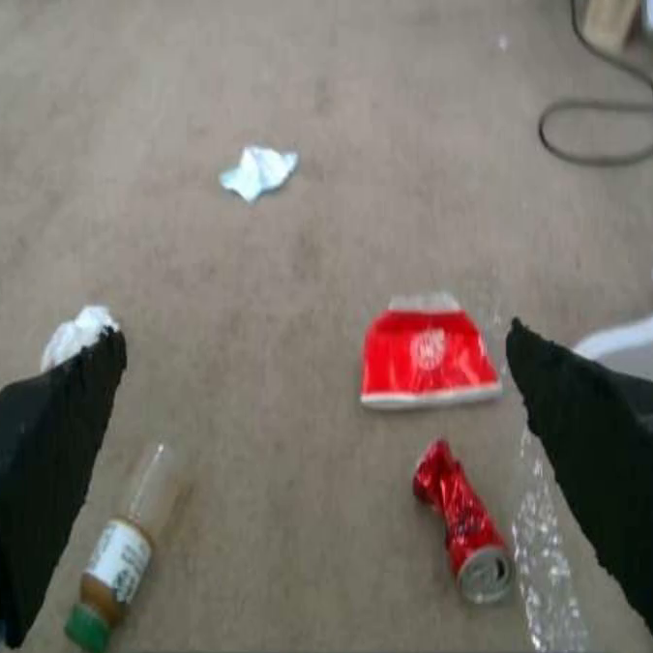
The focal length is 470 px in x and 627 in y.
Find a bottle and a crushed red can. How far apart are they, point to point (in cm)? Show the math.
Bottle: at (123, 552), depth: about 45.7 cm
Crushed red can: at (481, 562), depth: about 41.9 cm
Offset across the image: about 33.3 cm
Depth offset = 45.7 - 41.9 = 3.8 cm
Straight-line distance = sqrt(offset across the image^2 + depth offset^2) = sqrt(33.3^2 + 3.8^2) = 33.5 cm
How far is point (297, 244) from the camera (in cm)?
77.9
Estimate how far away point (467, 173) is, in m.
0.836
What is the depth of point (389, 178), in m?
0.858
